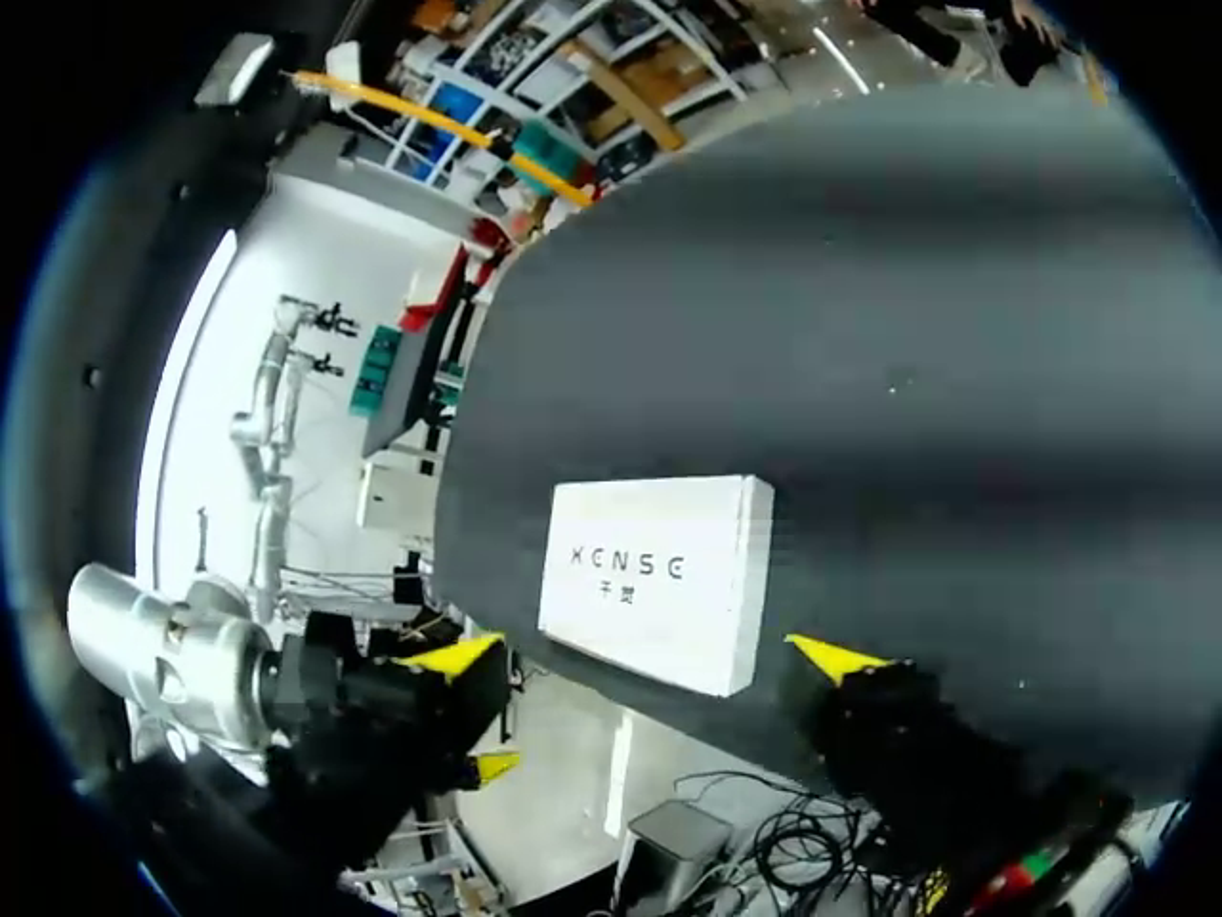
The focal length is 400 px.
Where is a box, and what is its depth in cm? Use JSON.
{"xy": [661, 572], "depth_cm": 28.3}
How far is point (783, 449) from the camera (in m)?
0.275
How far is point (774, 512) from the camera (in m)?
0.273
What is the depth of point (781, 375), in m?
0.286
